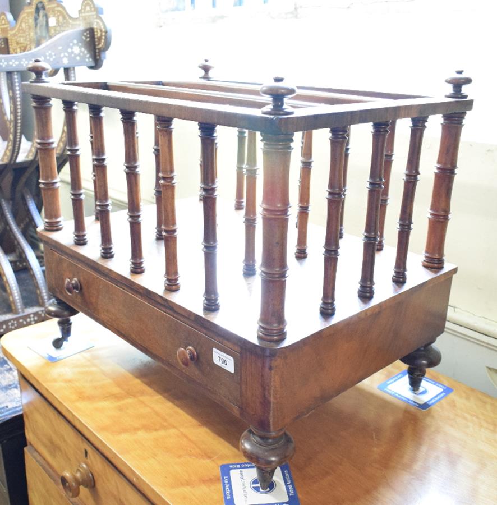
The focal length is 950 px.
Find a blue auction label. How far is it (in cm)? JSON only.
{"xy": [417, 398], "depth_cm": 161.8}
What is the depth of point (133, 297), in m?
1.473
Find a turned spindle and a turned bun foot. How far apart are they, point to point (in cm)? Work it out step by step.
Turned spindle: at (274, 235), depth ≈ 120.7 cm
Turned bun foot: at (266, 451), depth ≈ 130.1 cm
Gap in the image plane ≈ 29.4 cm
Depth gap = 130.1 − 120.7 = 9.4 cm
Straight-line distance = √(gap in the image plane² + depth gap²) = √(29.4² + 9.4²) = 30.9 cm
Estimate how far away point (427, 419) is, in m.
1.563
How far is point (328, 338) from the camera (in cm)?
131.3
